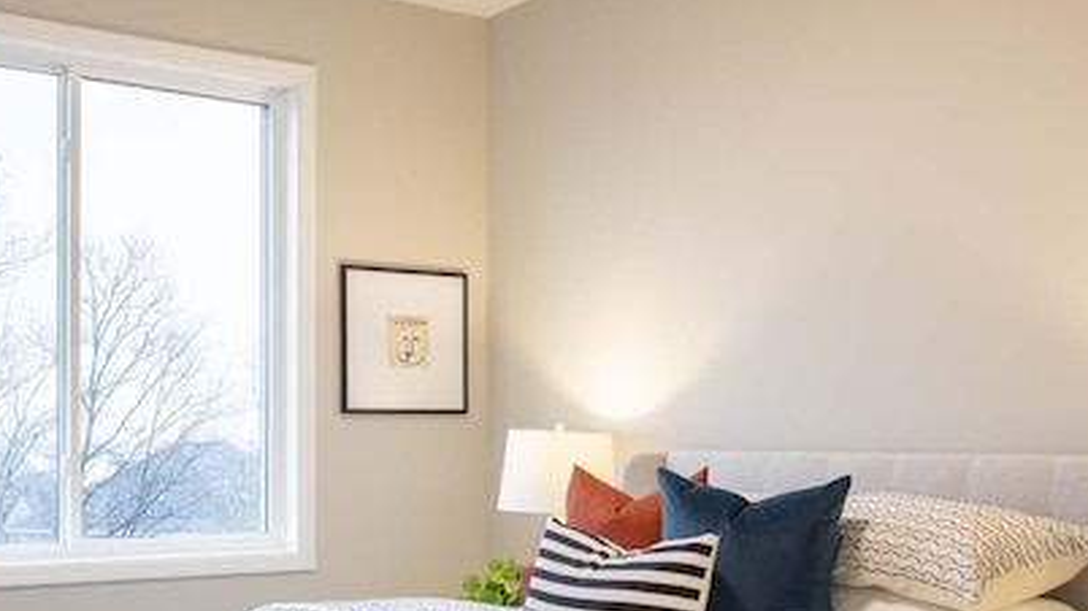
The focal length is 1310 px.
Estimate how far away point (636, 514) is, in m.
3.351
